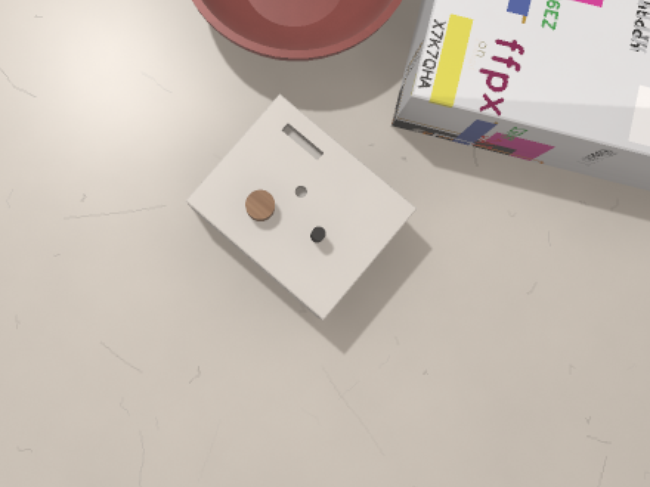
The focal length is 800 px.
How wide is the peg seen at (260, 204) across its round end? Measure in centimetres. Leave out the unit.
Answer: 1.2
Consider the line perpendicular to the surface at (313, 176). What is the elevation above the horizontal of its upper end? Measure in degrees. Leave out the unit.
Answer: 90
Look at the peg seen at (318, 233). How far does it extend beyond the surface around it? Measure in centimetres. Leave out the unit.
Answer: 1.2
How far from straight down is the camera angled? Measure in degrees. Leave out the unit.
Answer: 6
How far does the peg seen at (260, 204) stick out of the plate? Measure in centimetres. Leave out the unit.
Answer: 0.9
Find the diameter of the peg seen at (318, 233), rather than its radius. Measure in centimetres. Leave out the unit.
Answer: 0.6
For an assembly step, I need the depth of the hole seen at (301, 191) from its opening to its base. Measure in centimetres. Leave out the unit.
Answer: 0.6
